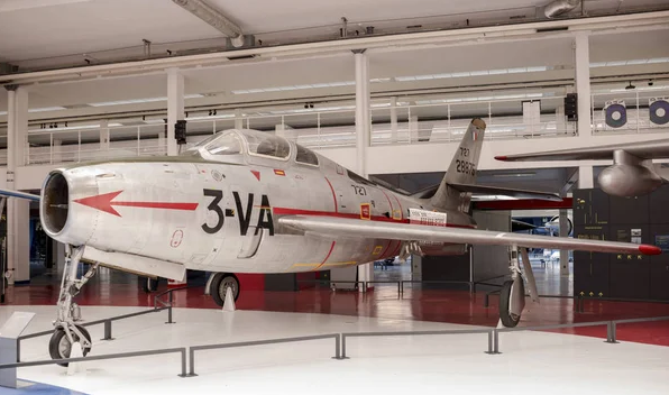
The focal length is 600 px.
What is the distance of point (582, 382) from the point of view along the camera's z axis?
21.3 feet

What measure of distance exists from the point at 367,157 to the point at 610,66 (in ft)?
32.4

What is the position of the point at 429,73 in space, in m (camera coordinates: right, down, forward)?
(3.16, -4.13, 19.94)

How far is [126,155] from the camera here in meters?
7.82

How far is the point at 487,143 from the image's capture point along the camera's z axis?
1601 cm

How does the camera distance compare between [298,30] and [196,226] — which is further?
[298,30]

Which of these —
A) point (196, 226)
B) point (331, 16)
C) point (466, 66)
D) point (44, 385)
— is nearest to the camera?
point (44, 385)

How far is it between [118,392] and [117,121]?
24959mm

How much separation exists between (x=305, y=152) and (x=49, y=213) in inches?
169

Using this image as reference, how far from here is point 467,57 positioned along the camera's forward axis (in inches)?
727

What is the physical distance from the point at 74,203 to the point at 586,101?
13261mm

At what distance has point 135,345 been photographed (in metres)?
8.92

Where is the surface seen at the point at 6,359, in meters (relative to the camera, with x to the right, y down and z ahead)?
(-3.56, 1.76, 6.49)

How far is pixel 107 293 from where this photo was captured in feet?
59.5

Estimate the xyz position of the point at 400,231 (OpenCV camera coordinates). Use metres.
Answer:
(0.98, 0.51, 8.92)

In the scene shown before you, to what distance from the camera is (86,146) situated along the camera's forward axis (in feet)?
121

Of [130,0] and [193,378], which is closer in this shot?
[193,378]

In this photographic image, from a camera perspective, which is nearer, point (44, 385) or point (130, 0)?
point (44, 385)

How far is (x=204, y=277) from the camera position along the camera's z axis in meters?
25.8

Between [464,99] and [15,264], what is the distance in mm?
18138

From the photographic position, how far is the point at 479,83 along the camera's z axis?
74.5ft

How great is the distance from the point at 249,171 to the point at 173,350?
3.14m

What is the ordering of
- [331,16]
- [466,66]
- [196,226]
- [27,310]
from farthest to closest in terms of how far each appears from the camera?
[466,66]
[331,16]
[27,310]
[196,226]
